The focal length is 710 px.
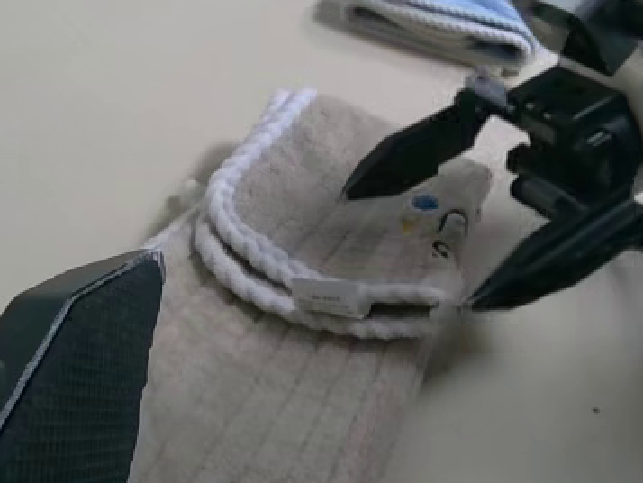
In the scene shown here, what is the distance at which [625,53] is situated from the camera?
0.262 metres

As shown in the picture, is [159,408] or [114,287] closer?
[114,287]

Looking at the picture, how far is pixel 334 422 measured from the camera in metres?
0.233

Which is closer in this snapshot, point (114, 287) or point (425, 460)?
point (114, 287)

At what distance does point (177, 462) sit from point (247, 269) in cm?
8.8

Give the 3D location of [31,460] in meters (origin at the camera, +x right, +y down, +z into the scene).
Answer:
(-0.026, 0.020, 0.065)

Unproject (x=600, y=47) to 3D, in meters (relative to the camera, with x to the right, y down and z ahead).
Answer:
(0.103, -0.071, 0.254)

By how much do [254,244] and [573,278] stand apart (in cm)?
12.0

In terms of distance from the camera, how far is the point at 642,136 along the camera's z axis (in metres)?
0.277

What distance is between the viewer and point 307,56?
0.520 meters

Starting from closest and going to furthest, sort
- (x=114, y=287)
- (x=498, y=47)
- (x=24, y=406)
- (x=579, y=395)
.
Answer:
(x=24, y=406)
(x=114, y=287)
(x=579, y=395)
(x=498, y=47)

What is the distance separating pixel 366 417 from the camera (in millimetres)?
239

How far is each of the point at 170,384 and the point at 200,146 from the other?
0.174 m

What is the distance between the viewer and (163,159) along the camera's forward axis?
355mm

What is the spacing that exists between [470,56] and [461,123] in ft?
0.989

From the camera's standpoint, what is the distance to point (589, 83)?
0.283 meters

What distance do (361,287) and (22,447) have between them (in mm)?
200

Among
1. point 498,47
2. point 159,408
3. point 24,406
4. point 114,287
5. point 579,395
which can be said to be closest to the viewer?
point 24,406

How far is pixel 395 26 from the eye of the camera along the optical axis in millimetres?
587

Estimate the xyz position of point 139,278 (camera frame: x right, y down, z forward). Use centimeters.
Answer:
(-2.4, 0.5, 9.6)

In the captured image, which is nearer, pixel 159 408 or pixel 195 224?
pixel 159 408

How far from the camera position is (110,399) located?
0.276ft

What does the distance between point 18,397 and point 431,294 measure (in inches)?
8.52
